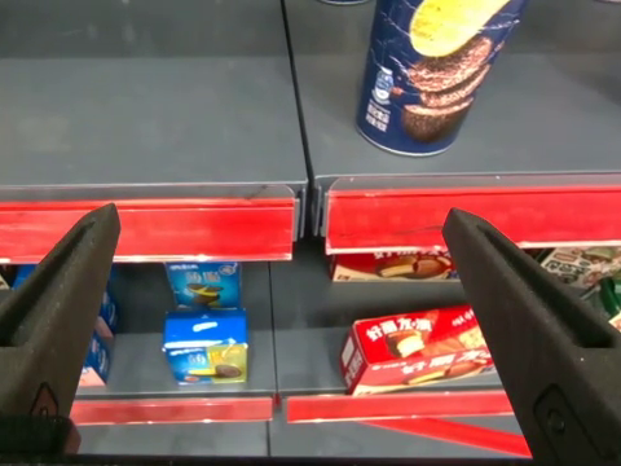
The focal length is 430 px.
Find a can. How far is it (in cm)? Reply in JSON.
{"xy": [439, 38], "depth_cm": 21.2}
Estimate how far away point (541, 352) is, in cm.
8.3
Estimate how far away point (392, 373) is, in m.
0.53
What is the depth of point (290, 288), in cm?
69.1
